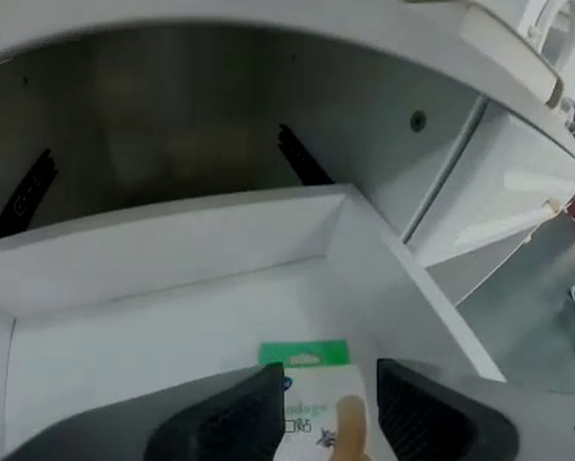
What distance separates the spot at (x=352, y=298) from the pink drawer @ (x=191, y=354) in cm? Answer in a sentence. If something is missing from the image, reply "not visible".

not visible

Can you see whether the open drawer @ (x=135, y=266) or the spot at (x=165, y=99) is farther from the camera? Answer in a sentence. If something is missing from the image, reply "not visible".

The more distant is the spot at (x=165, y=99).

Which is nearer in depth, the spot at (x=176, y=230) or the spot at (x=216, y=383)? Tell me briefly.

Should be the spot at (x=216, y=383).

